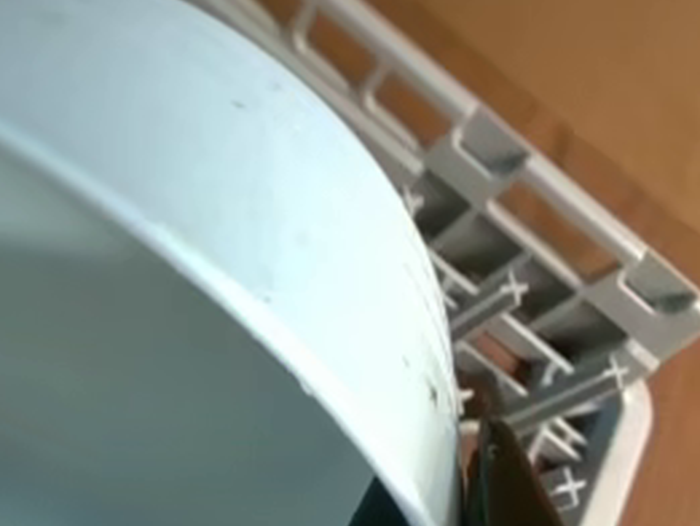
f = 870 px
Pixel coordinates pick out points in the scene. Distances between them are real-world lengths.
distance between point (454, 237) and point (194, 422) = 27 cm
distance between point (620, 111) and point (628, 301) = 16 cm
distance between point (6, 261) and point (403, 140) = 26 cm
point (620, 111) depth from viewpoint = 49 cm
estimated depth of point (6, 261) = 14 cm
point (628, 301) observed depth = 38 cm
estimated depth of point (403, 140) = 38 cm
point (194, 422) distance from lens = 15 cm
